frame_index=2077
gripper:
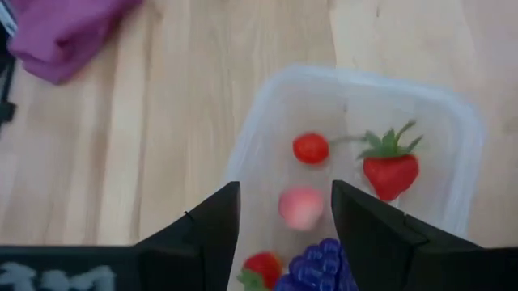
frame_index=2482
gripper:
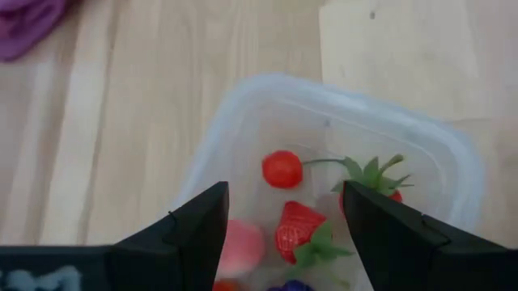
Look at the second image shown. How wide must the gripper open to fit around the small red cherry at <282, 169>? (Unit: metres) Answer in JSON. {"value_m": 0.025}
